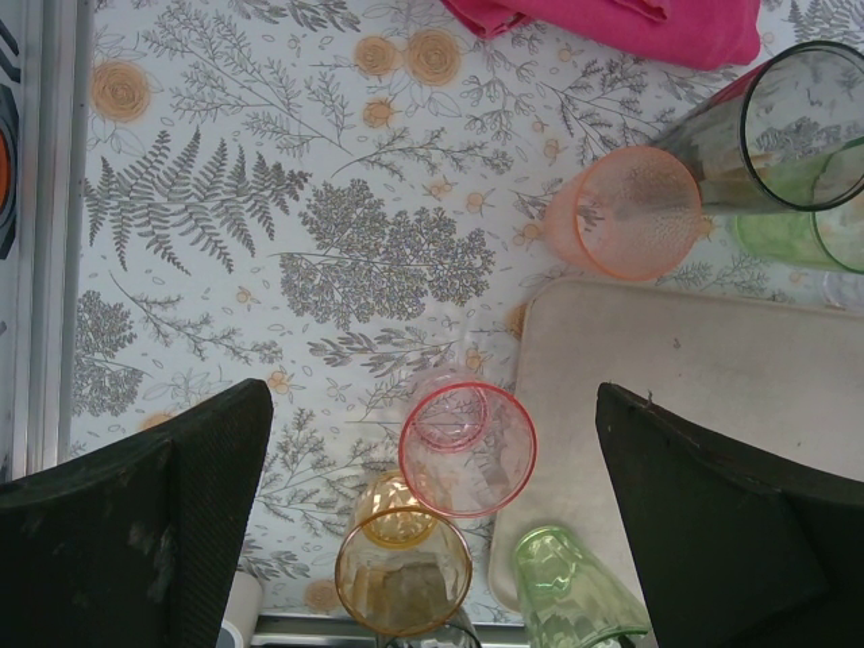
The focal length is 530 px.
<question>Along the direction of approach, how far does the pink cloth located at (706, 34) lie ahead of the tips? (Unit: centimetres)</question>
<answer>31.2</answer>
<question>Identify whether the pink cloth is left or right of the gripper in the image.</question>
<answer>right</answer>
